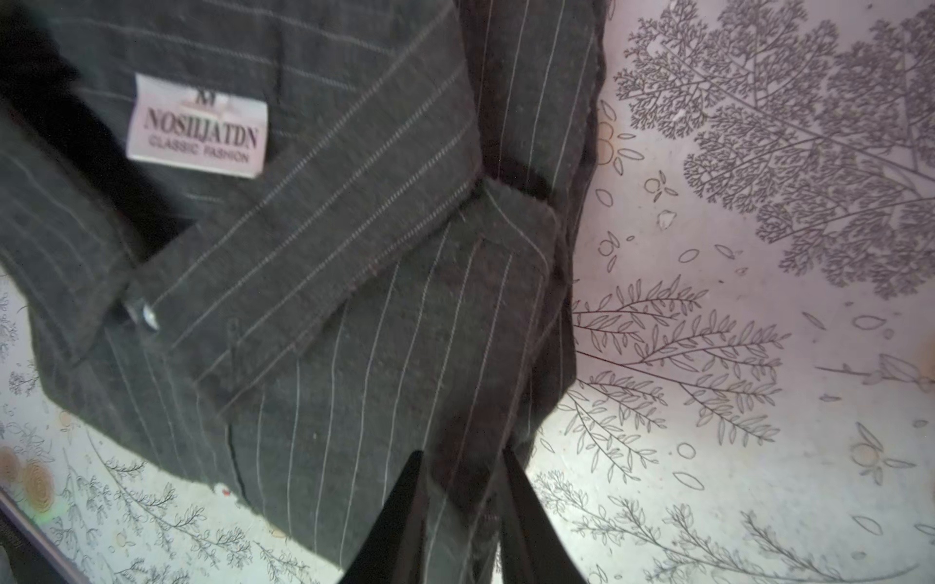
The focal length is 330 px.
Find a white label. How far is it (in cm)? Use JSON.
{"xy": [193, 128], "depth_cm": 10.2}
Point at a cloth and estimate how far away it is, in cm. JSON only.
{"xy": [264, 366], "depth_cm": 10.4}
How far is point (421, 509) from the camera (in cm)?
8.2
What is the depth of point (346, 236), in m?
0.10
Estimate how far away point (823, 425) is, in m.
0.12
